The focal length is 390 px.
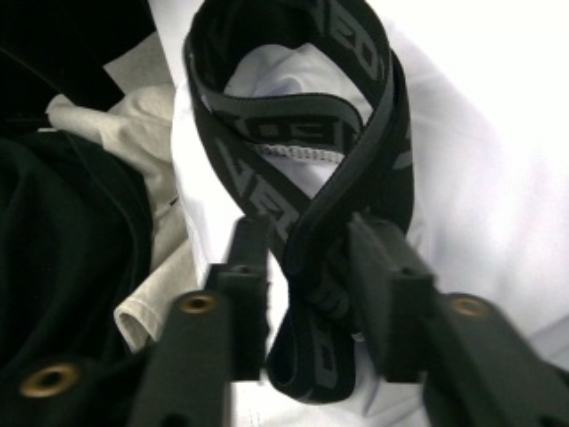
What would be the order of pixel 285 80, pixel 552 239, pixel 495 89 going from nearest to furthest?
pixel 552 239
pixel 495 89
pixel 285 80

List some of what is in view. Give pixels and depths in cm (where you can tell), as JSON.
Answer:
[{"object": "pale rag", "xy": [116, 116], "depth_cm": 34.5}, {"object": "band", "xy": [296, 107]}]

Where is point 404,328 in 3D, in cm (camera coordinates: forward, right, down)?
(7.0, 2.2, 2.1)

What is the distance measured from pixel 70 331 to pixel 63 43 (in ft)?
1.268

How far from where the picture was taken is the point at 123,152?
0.334 meters

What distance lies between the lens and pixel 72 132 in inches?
14.24

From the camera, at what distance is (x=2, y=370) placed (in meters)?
0.230

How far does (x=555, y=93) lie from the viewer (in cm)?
13.4

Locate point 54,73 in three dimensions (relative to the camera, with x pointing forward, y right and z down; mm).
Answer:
(481, -295, -178)

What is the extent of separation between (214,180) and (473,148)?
11.6cm

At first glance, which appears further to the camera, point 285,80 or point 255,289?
point 285,80

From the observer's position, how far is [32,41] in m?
0.446

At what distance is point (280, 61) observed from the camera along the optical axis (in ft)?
0.642

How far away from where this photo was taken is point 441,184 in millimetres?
140

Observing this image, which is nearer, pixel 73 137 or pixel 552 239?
pixel 552 239

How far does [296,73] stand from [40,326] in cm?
22.2

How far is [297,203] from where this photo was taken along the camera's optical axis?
12.4 cm
